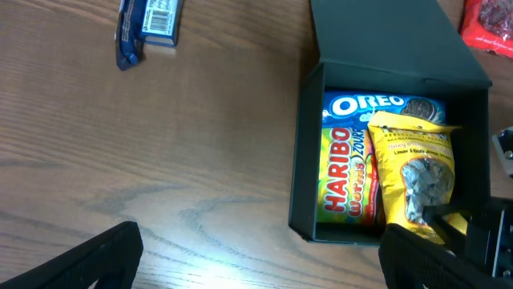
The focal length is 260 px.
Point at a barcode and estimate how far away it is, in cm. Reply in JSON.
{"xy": [159, 23], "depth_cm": 30.9}
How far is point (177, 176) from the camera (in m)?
0.313
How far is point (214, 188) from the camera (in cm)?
31.6
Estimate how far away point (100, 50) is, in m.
0.319
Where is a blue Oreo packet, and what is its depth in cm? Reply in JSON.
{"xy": [349, 107], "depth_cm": 30.2}
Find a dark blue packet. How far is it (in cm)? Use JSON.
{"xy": [125, 40], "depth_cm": 29.6}
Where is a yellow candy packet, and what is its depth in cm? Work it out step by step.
Location: (410, 140)
Edge pixels: (379, 172), (453, 184)
Apparent span = sqrt((453 - 379)^2 + (184 - 172)^2) = 75 px
Actual span ≈ 8.4 cm
Distance from the camera = focal length * actual span / apparent span = 260 * 8.4 / 75 = 29.1 cm
